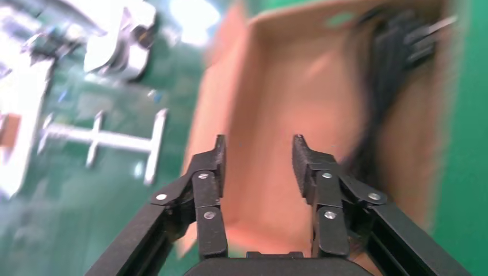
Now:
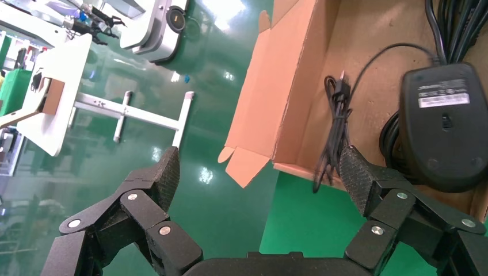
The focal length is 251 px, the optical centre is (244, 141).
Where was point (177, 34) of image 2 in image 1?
[146, 52]
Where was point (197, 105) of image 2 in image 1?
[172, 122]
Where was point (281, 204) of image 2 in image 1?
hidden
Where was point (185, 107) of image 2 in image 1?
[158, 127]
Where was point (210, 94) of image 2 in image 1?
[183, 110]
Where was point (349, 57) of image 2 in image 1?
[284, 105]
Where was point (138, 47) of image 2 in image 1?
[106, 67]
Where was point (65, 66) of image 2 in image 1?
[24, 95]
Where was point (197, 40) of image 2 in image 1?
[167, 56]
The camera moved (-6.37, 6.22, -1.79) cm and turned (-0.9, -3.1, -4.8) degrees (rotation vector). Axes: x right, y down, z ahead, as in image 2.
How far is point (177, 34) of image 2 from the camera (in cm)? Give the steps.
Match in image 1: (146, 52)
Lens distortion: small
With the camera's turn undone = (146, 52) rotated by (0.9, 3.1, 4.8) degrees = (169, 42)
Shift in x = 169 - 177 = -8 px, too small to triangulate
Depth: about 211.4 cm
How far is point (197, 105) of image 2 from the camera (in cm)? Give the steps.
Match in image 1: (172, 122)
Lens distortion: small
With the camera's turn undone = (172, 122) rotated by (0.9, 3.1, 4.8) degrees = (188, 113)
Shift in x = 188 - 197 = -9 px, too small to triangulate
Depth: about 182.8 cm
